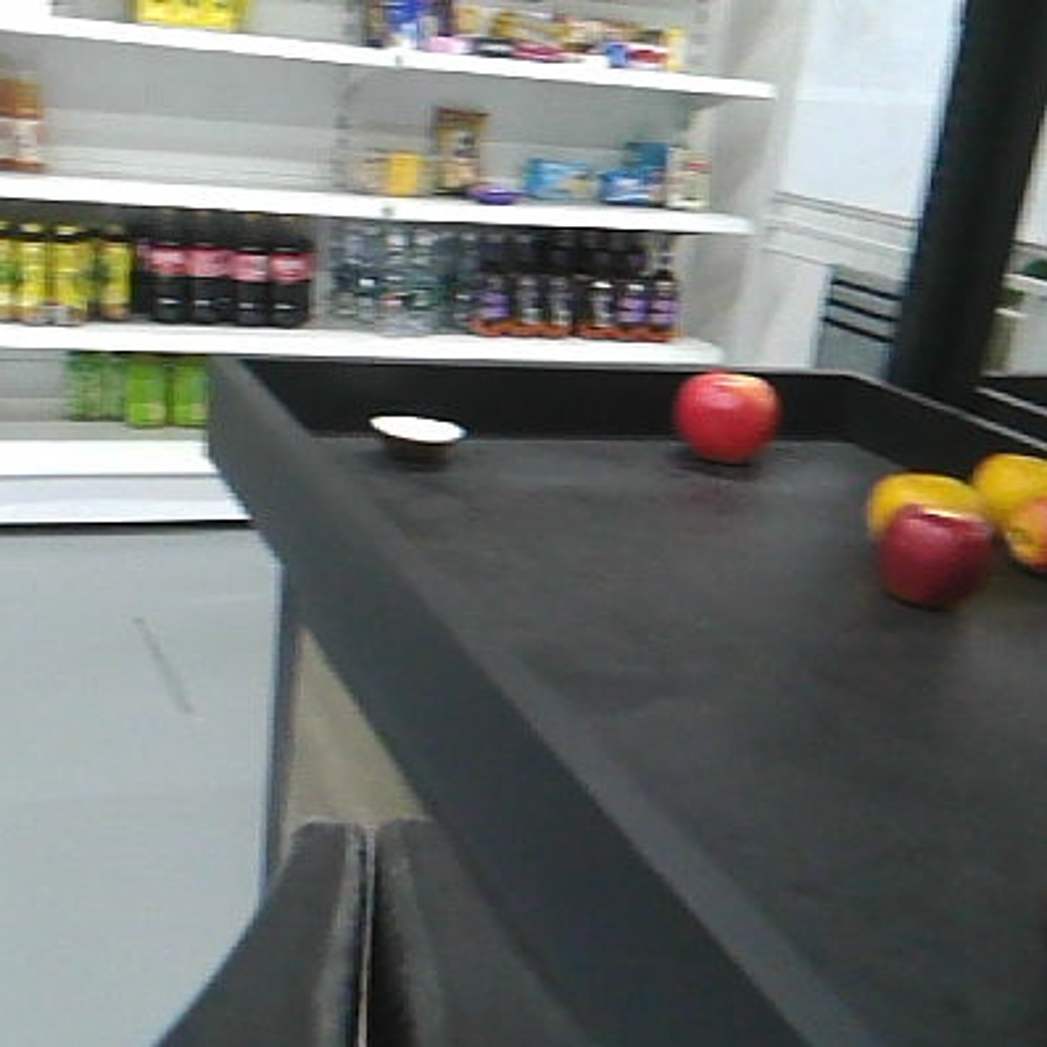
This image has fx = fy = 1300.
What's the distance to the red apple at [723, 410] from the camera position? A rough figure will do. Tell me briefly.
The camera is 4 ft from the red apple at [723, 410].
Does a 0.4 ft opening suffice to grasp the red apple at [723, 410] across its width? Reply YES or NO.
YES
